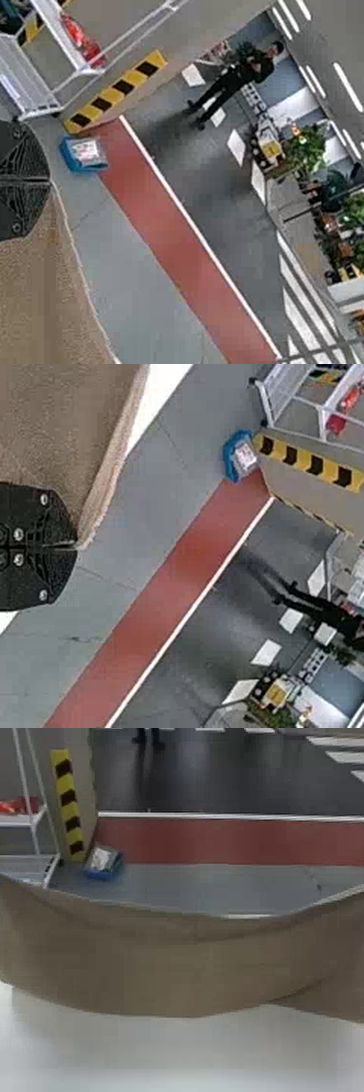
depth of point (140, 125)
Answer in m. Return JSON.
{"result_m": 3.35}

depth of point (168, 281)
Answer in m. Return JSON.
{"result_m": 2.35}

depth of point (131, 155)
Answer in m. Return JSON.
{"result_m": 2.81}

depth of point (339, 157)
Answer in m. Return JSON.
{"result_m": 11.03}

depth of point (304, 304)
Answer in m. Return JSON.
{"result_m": 5.20}

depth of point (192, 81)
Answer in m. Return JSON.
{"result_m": 6.90}

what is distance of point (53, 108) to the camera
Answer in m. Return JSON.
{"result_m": 2.00}

